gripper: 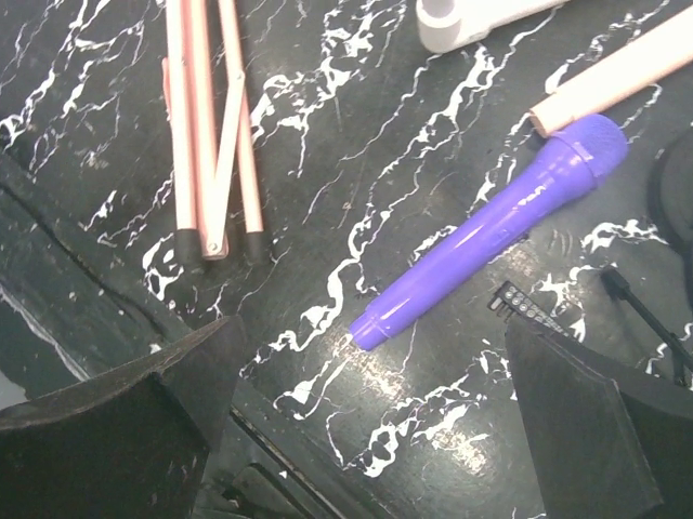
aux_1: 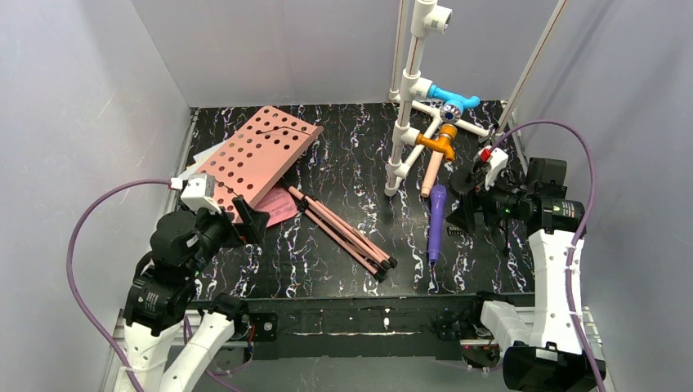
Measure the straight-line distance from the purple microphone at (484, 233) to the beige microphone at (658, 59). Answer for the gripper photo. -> 17.1 cm
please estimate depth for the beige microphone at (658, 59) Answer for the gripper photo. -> 30.9 cm
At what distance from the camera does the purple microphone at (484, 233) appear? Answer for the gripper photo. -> 31.9 cm
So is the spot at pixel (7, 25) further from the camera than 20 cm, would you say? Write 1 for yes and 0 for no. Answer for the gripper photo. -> 1
